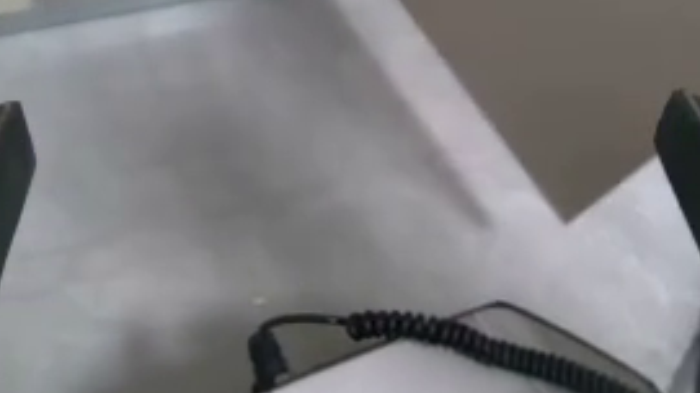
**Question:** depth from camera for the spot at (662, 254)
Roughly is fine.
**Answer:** 105 cm

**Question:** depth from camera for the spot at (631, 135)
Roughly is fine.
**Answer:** 65 cm

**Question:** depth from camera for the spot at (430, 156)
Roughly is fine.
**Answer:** 101 cm

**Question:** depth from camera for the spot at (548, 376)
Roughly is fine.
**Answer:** 65 cm

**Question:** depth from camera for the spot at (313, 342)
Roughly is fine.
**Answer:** 88 cm

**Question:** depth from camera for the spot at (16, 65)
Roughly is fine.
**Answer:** 87 cm

